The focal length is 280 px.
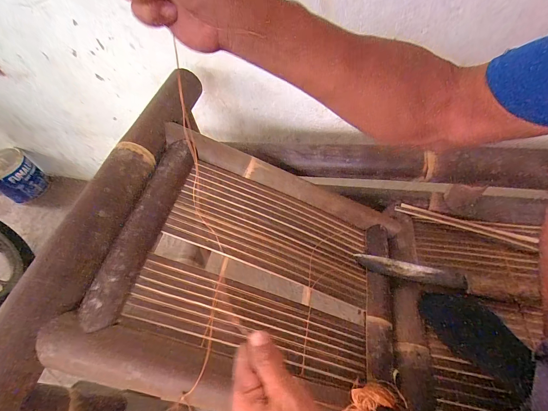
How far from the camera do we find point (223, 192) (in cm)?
49.1

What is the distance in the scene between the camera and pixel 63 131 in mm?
908

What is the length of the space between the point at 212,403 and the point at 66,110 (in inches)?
35.89

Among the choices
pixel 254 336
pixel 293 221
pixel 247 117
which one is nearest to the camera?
pixel 254 336

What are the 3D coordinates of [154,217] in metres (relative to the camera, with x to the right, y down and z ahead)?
(-0.182, 0.018, 0.416)

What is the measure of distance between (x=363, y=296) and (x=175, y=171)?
0.397 metres

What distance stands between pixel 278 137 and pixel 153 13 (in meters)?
0.555

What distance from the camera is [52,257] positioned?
1.064 ft

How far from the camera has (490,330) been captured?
0.501 meters

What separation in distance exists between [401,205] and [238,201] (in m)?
0.380

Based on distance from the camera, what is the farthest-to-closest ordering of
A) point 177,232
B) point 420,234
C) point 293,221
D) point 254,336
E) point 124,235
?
point 420,234, point 293,221, point 177,232, point 124,235, point 254,336

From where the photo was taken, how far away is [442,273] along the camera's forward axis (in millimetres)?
537

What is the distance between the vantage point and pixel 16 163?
110.4 centimetres

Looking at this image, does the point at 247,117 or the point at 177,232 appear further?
the point at 247,117

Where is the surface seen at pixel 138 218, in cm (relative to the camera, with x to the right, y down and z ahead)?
(-19.9, 1.9, 40.0)

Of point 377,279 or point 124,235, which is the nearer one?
point 124,235

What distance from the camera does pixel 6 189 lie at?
1.051 metres

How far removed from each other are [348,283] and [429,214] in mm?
274

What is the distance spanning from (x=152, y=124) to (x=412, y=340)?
0.571 metres

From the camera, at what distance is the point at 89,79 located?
0.714m

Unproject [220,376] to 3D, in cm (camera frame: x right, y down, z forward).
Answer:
(-6.9, 21.6, 35.3)

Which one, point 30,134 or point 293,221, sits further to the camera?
point 30,134

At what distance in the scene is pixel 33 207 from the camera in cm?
108.9
